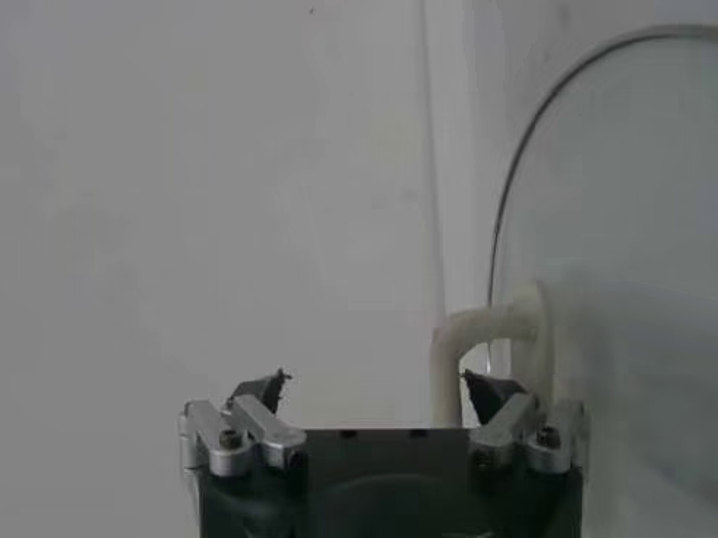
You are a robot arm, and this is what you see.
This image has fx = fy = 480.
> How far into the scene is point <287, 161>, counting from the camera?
500 mm
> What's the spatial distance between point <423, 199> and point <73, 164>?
355 mm
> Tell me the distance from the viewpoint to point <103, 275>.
467 mm
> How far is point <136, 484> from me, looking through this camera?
476 mm
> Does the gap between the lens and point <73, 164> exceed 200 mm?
yes
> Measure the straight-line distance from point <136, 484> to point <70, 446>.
74 mm
